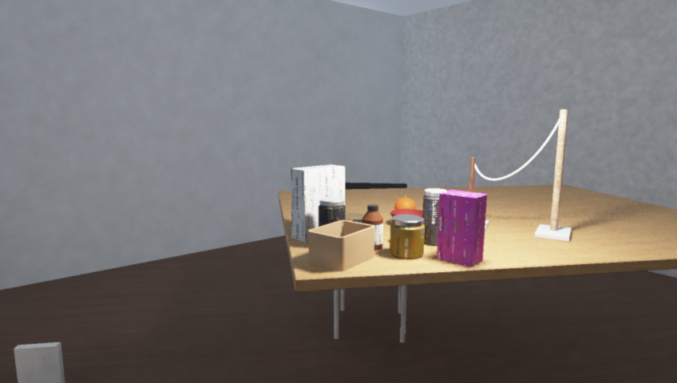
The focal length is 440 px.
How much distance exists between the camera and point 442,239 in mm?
1090

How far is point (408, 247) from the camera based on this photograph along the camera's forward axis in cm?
109.3

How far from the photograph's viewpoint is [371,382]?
210.2cm

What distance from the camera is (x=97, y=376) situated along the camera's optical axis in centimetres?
214.3

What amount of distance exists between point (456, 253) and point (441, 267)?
0.195 ft

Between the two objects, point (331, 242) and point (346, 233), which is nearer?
point (331, 242)

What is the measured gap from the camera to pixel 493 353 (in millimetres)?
2373

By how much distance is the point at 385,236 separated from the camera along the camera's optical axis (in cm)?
131.5

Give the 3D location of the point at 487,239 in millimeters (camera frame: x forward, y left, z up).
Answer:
(1286, -437, -142)

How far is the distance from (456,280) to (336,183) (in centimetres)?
45.7

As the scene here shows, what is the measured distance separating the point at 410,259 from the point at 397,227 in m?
0.087

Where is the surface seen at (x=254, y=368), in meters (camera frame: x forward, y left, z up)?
(2.218, 0.426, -0.895)

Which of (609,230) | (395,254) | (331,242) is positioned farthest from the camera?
(609,230)

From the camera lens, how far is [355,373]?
2.181 meters

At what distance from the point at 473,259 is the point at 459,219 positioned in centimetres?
10.2

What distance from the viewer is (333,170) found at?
1.288 m

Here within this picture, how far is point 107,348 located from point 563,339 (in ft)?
8.414

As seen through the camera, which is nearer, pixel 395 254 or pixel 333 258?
pixel 333 258

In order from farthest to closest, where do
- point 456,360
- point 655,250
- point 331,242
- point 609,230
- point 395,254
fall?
point 456,360 > point 609,230 > point 655,250 > point 395,254 > point 331,242

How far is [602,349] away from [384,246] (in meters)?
1.932

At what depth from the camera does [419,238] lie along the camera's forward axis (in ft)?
3.600

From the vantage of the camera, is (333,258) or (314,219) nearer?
(333,258)

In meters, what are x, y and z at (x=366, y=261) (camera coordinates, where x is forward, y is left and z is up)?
(1.087, -0.070, -0.173)
